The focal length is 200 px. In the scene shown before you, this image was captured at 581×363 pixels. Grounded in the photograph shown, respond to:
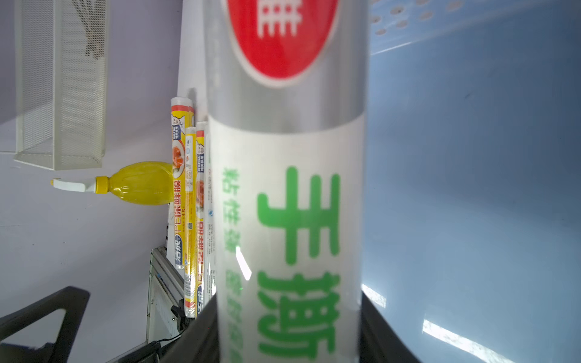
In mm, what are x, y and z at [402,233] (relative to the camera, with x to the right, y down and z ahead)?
(97, 44, 171)

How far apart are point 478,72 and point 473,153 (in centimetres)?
5.2

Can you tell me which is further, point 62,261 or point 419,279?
point 62,261

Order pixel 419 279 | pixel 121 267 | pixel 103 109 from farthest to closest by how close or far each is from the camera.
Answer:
pixel 121 267
pixel 103 109
pixel 419 279

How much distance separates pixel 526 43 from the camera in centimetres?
12.5

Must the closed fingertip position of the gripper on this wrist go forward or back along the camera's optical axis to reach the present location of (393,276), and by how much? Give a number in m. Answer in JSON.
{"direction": "forward", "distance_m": 0.080}

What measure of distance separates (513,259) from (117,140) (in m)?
0.64

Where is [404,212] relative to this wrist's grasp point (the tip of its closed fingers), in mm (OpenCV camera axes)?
(97, -23, 75)

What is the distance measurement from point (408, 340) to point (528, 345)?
2.79 inches

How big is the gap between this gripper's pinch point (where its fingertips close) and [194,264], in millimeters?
308

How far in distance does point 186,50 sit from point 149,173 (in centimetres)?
26.2

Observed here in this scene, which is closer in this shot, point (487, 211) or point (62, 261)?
point (487, 211)

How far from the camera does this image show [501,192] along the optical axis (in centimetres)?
13.2

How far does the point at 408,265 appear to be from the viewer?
0.549ft

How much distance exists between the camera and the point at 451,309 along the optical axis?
150mm

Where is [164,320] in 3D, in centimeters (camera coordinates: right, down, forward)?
(-30.9, 33.7, 51.4)

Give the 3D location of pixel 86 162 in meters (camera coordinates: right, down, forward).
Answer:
(-0.342, -0.023, 0.347)

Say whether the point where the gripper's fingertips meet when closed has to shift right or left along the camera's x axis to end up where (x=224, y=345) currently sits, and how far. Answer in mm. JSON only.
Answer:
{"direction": "left", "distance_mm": 21}

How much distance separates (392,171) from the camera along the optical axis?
0.18 m

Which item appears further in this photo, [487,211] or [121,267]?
[121,267]

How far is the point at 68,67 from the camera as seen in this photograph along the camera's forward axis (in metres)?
0.31

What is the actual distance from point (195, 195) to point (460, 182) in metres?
0.33

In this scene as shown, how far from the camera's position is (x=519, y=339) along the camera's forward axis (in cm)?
12.7

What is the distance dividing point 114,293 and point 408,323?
686mm

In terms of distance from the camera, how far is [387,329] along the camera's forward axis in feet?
0.23

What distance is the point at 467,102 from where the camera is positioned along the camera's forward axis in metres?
0.14

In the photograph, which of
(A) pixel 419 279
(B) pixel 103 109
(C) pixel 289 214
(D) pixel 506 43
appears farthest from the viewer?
(B) pixel 103 109
